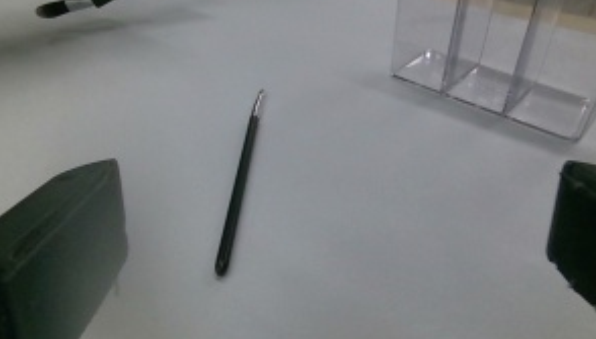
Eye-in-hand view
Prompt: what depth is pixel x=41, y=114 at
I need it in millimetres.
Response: 286 millimetres

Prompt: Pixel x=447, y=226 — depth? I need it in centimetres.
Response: 20.6 centimetres

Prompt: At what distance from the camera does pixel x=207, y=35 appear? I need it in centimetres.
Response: 37.8 centimetres

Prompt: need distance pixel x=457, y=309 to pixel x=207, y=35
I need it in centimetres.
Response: 30.1 centimetres

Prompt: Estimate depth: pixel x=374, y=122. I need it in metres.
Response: 0.272 metres

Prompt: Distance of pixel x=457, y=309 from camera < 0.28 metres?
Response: Yes

